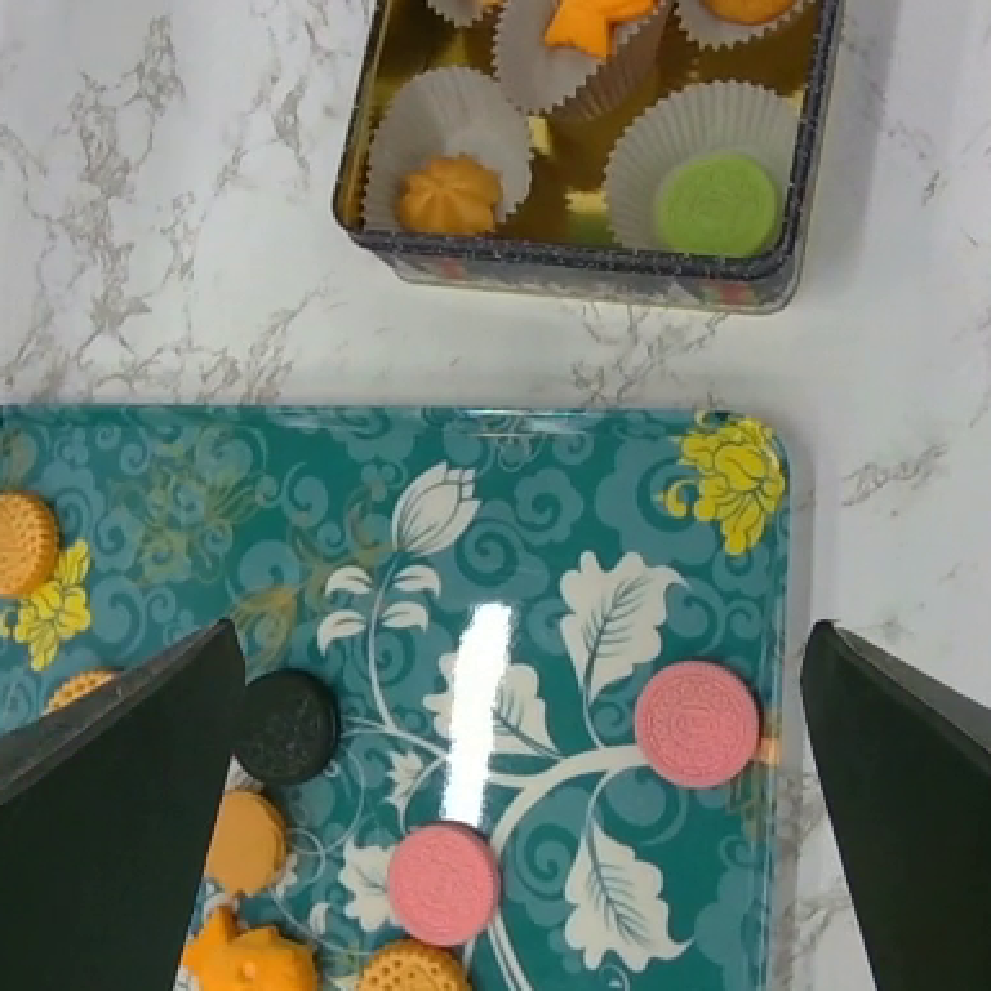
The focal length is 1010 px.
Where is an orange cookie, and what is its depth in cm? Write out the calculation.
Pixel: (14, 530)
Opposite edges: (11, 494), (11, 597)
Size in the image = 597 − 494 = 103 px
Actual size ≈ 4.7 cm
Depth = focal length × actual size ÷ size in the image = 1010 × 4.7 ÷ 103 = 46.1 cm
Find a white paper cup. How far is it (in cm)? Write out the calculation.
Pixel: (450, 112)
Opposite edges: (370, 148), (532, 148)
Size in the image = 532 − 370 = 162 px
Actual size ≈ 6.6 cm
Depth = focal length × actual size ÷ size in the image = 1010 × 6.6 ÷ 162 = 41.1 cm
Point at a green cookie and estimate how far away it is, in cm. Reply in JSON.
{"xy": [716, 202], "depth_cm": 37.6}
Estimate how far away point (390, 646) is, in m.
0.404
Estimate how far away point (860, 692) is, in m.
0.124
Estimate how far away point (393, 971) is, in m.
0.376
